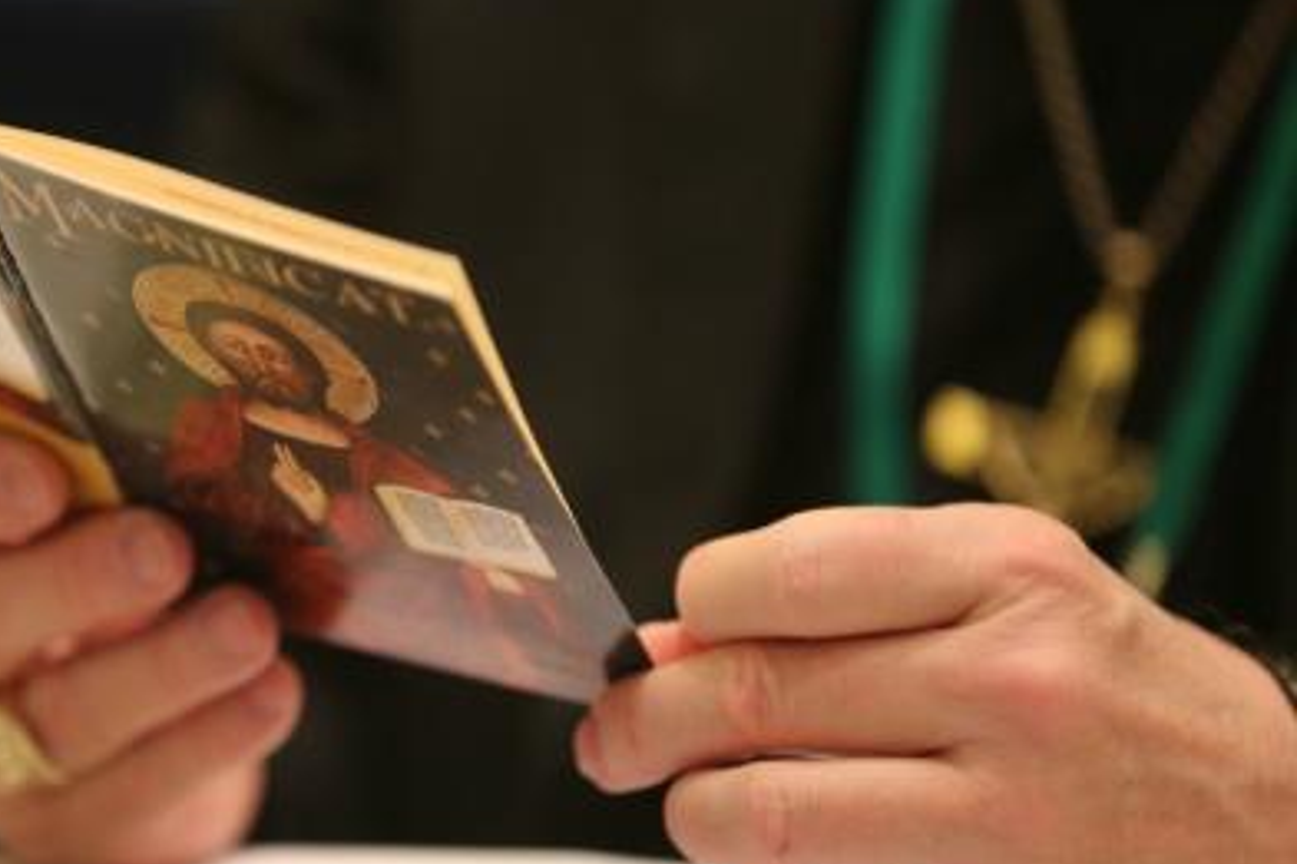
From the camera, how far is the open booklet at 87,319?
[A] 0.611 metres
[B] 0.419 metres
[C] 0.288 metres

[A]

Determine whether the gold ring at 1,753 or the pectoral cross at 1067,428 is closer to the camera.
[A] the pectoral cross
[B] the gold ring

[B]

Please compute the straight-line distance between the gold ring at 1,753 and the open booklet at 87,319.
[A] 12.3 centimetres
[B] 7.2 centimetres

[A]

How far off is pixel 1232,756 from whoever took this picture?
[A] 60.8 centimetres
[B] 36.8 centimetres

[A]

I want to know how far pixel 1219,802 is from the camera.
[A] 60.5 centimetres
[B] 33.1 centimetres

[A]

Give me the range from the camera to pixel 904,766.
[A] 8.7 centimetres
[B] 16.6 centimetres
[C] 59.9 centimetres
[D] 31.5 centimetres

[C]

